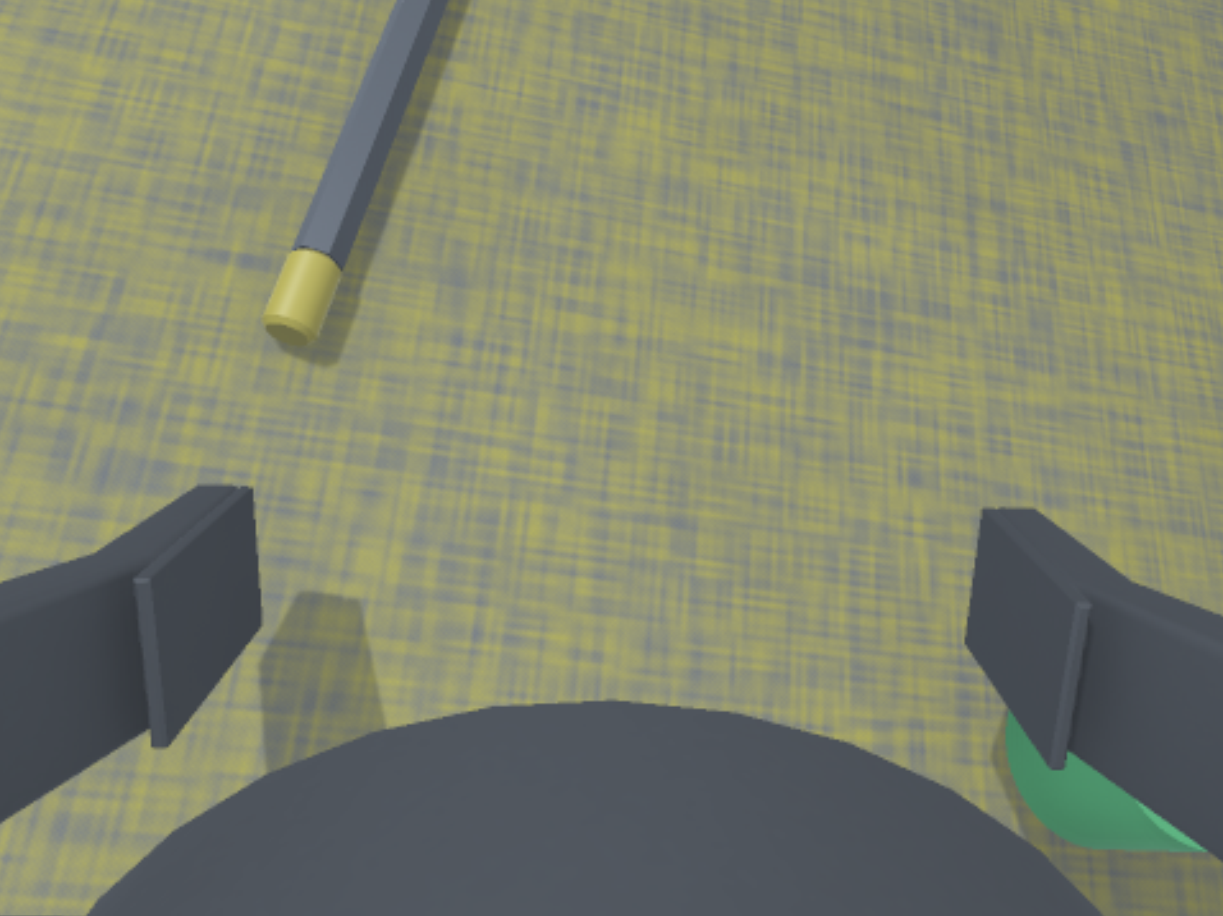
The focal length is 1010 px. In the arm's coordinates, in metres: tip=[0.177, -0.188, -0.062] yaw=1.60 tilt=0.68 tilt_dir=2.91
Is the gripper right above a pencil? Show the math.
Pencil: pixel (385, 90)
Where the gripper would land if lowered vertically: (581, 607)
Offset right in the picture ≈ -0.042 m
Offset up in the picture ≈ 0.090 m
Picture right, in the arm's axes = (cos(yaw), sin(yaw)) = (cos(1.60), sin(1.60)) = (-0.029, 1.000)
Picture up, in the arm's axes = (-sin(yaw), cos(yaw)) = (-1.000, -0.029)
Move = offset right × picture right + offset up × picture up = -0.042 × (-0.029, 1.000) + 0.090 × (-1.000, -0.029) = (-0.089, -0.045) m
New position = tip + move = (0.177, -0.188) + (-0.089, -0.045) = (0.088, -0.233) m
Length of the move = √((-0.089)² + (-0.045)²) = 0.100 m
Lined up (within 0.02 m)? 0.100 ≥ 0.02, so no
